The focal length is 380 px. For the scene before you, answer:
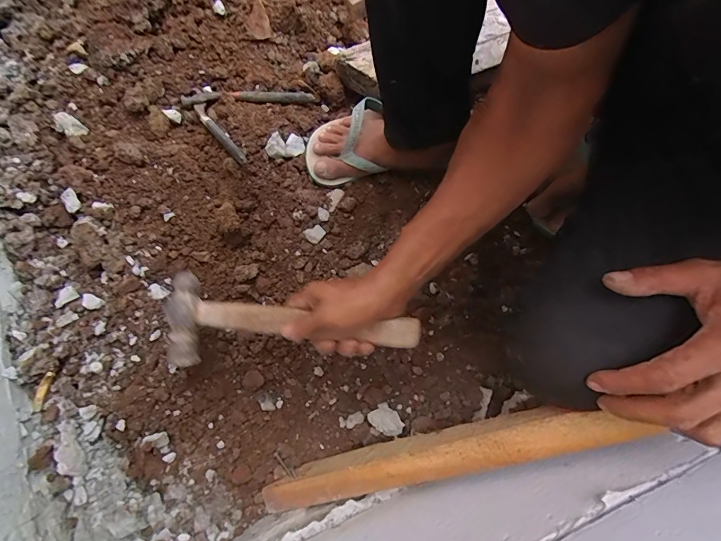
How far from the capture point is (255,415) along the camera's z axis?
578mm

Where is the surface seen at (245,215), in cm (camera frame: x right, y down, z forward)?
(-17.7, -8.5, 57.2)

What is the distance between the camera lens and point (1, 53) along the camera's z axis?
550 mm

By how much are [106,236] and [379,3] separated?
1.569 ft

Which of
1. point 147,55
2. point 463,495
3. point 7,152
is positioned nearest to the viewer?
point 463,495

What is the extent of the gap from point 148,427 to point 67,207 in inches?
13.25

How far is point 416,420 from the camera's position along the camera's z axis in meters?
0.536

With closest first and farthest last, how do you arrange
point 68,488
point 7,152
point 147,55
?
point 68,488 → point 7,152 → point 147,55

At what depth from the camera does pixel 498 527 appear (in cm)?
32.8

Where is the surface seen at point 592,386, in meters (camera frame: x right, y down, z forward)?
(0.176, 0.087, 0.300)

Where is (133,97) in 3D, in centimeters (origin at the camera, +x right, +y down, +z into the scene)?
(-36.0, -27.5, 57.9)

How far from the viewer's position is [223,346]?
0.572 m

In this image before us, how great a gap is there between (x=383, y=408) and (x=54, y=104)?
687 mm

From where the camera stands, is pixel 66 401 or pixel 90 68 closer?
pixel 66 401

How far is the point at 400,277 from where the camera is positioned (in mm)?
383

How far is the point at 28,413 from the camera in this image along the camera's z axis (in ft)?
1.535

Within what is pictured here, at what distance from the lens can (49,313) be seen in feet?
1.615

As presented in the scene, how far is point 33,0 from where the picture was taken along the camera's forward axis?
0.592 meters

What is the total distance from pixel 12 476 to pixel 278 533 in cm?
31.1

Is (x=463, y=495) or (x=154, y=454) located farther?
(x=154, y=454)

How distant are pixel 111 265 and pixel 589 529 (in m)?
0.592

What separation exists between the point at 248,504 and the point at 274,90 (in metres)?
0.644

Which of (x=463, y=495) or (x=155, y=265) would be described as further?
(x=155, y=265)
